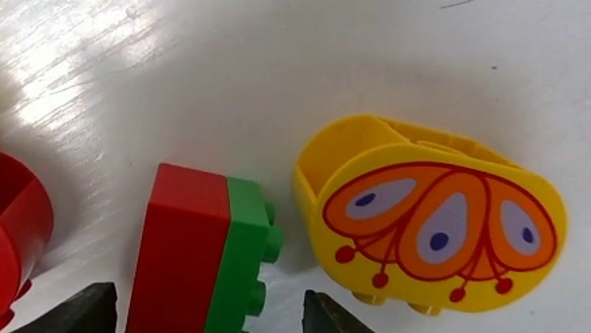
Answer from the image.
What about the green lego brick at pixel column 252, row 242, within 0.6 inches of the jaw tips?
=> Nope.
